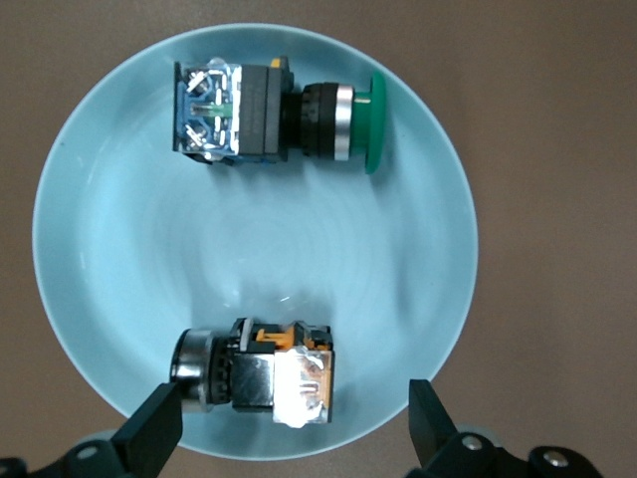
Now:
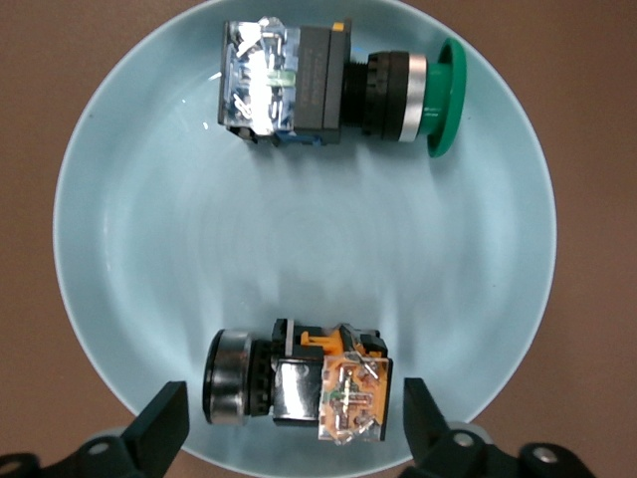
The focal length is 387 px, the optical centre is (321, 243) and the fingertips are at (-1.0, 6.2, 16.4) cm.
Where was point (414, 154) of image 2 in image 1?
[355, 170]
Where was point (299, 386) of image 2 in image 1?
[254, 376]
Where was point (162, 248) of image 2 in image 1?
[134, 258]
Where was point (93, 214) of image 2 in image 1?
[69, 230]
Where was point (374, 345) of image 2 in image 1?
[322, 339]
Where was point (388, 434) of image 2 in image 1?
[335, 417]
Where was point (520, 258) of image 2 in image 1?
[450, 258]
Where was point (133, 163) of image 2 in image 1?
[104, 183]
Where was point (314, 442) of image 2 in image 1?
[272, 426]
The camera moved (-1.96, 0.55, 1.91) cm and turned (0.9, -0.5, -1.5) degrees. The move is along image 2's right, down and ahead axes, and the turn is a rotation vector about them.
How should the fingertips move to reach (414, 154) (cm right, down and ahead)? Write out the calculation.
Same point in image 1: (355, 170)
Lens distortion: small
Without the rotation = (355, 170) rotated by (-0.9, 0.5, 1.5) degrees = (360, 177)
Parallax in x = 360 - 414 = -54 px
Pixels from centre = 360 - 321 = 39 px
Depth = (focal length * move right - pixels from centre * move ahead) / parallax = (387 * (-1.96) - 39 * 1.91) / (-54) = (-758.52 - 74.49) / (-54) = -833.01 / (-54) = 15.4 cm
Right of the camera = (x - centre x) * depth / focal length = (414 - 321) * 15.4 / 387 = 3.7 cm
Down from the camera = (y - centre y) * depth / focal length = (154 - 243) * 15.4 / 387 = -3.5 cm
Offset = (right, down, depth) - fingertips = (3.7, -3.5, 15.4) - (-1.0, 6.2, 16.4) = (4.7, -9.7, -1.0) cm
Would closing now pinch that exact spot? no
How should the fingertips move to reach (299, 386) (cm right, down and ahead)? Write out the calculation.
Same point in image 1: (254, 376)
Lens distortion: small
Without the rotation = (254, 376) rotated by (-0.9, 0.5, 1.5) degrees = (254, 381)
Parallax in x = 254 - 299 = -45 px
Pixels from centre = 254 - 321 = -67 px
Depth = (focal length * move right - pixels from centre * move ahead) / parallax = (387 * (-1.96) - (-67) * 1.91) / (-45) = (-758.52 - (-127.97)) / (-45) = -630.55 / (-45) = 14.0 cm
Right of the camera = (x - centre x) * depth / focal length = (299 - 321) * 14.0 / 387 = -0.8 cm
Down from the camera = (y - centre y) * depth / focal length = (386 - 243) * 14.0 / 387 = 5.2 cm
Offset = (right, down, depth) - fingertips = (-0.8, 5.2, 14.0) - (-1.0, 6.2, 16.4) = (0.2, -1.0, -2.4) cm
Would closing now pinch that exact spot? maybe
